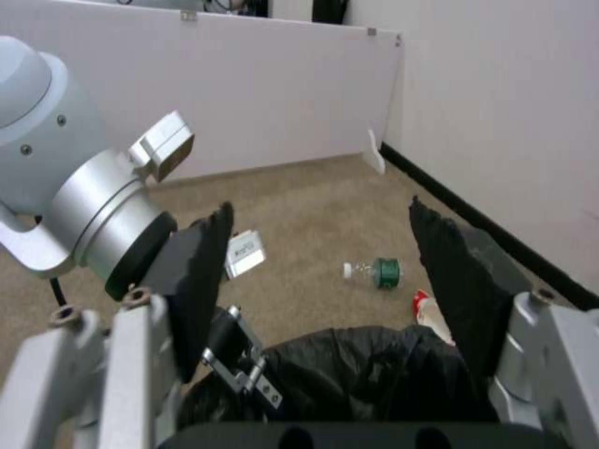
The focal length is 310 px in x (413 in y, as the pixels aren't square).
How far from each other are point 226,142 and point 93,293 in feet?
1.807

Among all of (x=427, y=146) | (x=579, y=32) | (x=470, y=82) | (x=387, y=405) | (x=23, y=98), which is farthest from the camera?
(x=427, y=146)

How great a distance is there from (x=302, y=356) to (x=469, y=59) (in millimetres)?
1119

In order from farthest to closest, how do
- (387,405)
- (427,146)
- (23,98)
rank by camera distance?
1. (427,146)
2. (387,405)
3. (23,98)

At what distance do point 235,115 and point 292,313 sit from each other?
0.588 m

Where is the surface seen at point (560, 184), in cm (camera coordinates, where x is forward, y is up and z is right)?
(89.0, 9.2, 76.8)

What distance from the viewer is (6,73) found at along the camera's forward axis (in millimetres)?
198

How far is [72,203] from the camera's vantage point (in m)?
0.217

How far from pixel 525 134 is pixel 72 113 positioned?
1.152 m

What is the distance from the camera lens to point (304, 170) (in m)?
1.269

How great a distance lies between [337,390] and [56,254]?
24.1 centimetres

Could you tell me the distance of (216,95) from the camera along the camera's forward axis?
3.286 feet

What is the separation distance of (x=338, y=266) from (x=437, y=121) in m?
0.668

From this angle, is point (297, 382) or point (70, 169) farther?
point (297, 382)

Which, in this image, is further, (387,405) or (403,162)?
(403,162)

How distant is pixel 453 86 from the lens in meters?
1.125

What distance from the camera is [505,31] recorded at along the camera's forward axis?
3.150 feet

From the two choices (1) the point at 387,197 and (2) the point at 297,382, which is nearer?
(2) the point at 297,382

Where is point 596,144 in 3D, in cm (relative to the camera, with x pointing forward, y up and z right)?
(81.4, 16.5, 79.8)

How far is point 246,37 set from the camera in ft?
3.213

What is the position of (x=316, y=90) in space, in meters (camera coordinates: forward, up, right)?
(1.171, 0.394, 0.060)

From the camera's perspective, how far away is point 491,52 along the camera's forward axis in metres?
1.001

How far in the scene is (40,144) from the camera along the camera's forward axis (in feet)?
0.686
